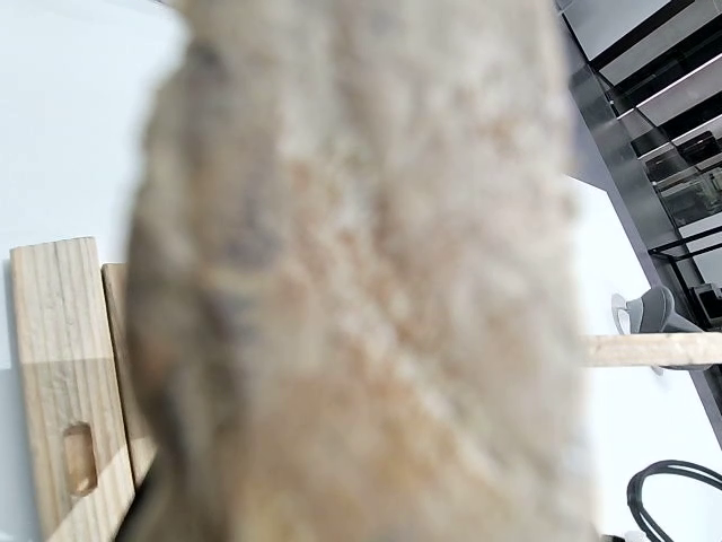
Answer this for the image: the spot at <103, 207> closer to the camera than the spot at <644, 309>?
Yes
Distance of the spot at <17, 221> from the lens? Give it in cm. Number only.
18.5
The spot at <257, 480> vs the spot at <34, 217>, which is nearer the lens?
spot at <257, 480>
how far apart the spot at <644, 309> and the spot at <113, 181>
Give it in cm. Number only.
76.8
